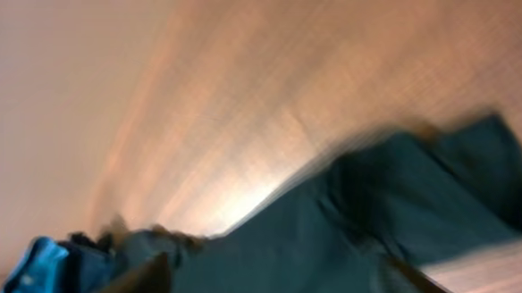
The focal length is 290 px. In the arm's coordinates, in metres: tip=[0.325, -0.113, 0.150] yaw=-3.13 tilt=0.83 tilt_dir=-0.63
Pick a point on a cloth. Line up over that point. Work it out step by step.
Cloth: pixel (416, 200)
Spot straight below the gripper: (420, 212)
Error right in the picture ≈ -0.004 m
Error up in the picture ≈ 0.008 m
Picture right, in the arm's axes = (cos(yaw), sin(yaw)) = (cos(-3.13), sin(-3.13)) = (-1.000, -0.012)
Picture up, in the arm's axes = (-sin(yaw), cos(yaw)) = (0.012, -1.000)
Move = error right × picture right + error up × picture up = -0.004 × (-1.000, -0.012) + 0.008 × (0.012, -1.000) = (0.004, -0.008) m
New position = tip + move = (0.325, -0.113) + (0.004, -0.008) = (0.329, -0.121) m
Distance to move = √(0.004² + (-0.008)²) = 0.009 m
Already lined up (within 0.02 m)? 0.009 < 0.02, so yes
